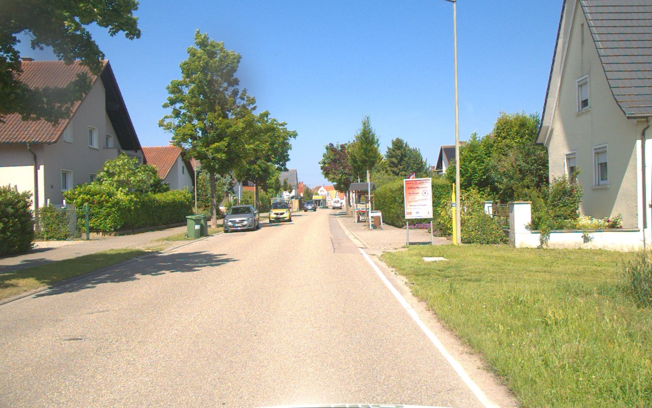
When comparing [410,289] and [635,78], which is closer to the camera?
[410,289]

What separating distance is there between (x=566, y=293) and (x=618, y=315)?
1.72m

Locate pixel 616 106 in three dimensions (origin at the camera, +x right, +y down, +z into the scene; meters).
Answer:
(9.98, -3.13, 19.20)

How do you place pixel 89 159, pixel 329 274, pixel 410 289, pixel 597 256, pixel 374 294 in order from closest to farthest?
1. pixel 374 294
2. pixel 410 289
3. pixel 329 274
4. pixel 597 256
5. pixel 89 159

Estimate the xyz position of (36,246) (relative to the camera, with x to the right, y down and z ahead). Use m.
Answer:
(-11.68, 1.73, 21.74)

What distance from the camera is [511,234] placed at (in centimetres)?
1834

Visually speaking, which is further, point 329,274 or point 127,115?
point 127,115

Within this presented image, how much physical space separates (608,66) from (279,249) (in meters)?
12.9

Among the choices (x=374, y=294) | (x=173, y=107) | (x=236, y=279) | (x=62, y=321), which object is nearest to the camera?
(x=62, y=321)

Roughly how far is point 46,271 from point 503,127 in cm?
2464

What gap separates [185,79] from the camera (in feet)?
111

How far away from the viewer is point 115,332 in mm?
6644

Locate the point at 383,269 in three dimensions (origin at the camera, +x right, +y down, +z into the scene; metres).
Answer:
(1.21, 1.53, 12.79)

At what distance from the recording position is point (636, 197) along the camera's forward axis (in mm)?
18079

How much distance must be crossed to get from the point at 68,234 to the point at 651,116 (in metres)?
23.6

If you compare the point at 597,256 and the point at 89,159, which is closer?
the point at 597,256

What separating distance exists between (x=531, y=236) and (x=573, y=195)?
3361 millimetres

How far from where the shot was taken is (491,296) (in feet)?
27.4

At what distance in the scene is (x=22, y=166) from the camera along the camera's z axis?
27509 millimetres

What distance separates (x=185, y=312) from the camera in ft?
25.5

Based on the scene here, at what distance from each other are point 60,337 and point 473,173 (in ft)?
85.5

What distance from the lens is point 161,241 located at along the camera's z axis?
24.6 m

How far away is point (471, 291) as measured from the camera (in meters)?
8.34
